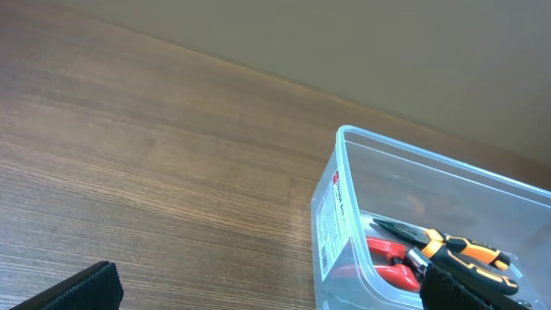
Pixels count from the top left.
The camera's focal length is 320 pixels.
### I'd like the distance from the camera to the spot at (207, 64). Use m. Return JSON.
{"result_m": 0.561}

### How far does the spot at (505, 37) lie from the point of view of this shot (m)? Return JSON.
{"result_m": 0.566}

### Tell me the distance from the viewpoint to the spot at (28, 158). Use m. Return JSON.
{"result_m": 0.287}

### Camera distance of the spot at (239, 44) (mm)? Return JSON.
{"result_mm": 588}

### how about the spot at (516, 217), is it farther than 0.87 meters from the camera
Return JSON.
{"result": false}

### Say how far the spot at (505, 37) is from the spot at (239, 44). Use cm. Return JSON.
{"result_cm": 47.2}

